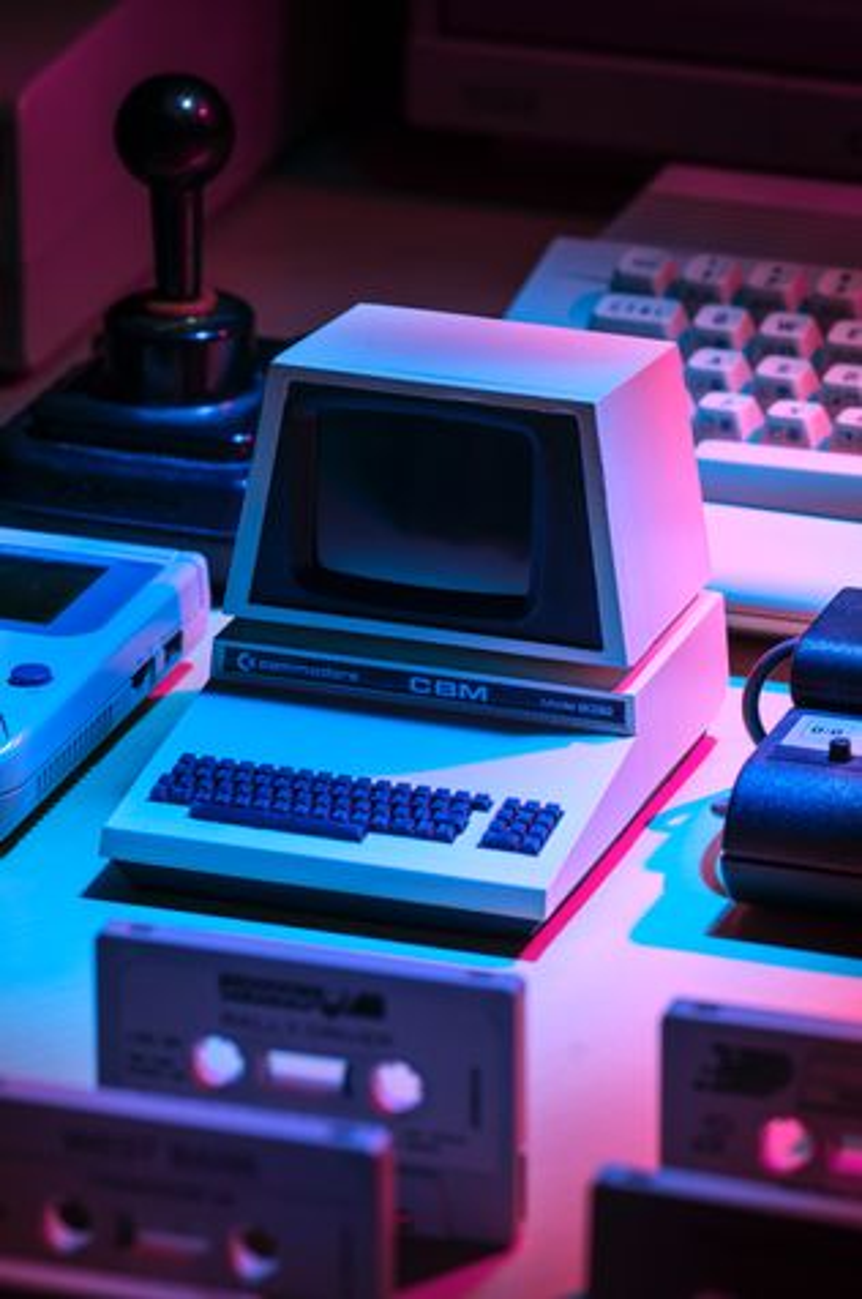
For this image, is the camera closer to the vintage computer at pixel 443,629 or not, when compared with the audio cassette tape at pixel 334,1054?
no
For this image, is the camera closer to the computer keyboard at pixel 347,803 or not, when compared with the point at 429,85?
yes
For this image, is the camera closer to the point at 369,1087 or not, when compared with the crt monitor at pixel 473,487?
yes
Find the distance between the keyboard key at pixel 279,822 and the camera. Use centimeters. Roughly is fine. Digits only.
112
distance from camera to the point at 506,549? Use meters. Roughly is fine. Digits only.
1.15
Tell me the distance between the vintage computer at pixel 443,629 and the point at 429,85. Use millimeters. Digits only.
427
